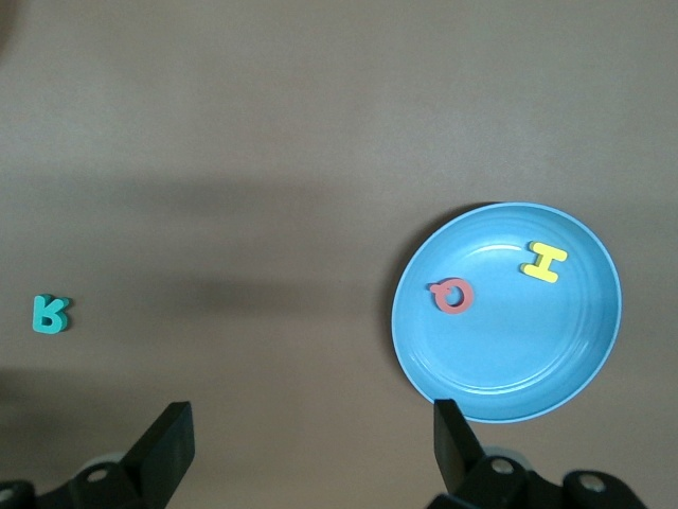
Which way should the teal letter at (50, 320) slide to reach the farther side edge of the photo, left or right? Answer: Right
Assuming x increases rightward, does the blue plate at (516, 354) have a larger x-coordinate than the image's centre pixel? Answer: Yes
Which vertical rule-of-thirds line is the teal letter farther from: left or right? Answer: Right
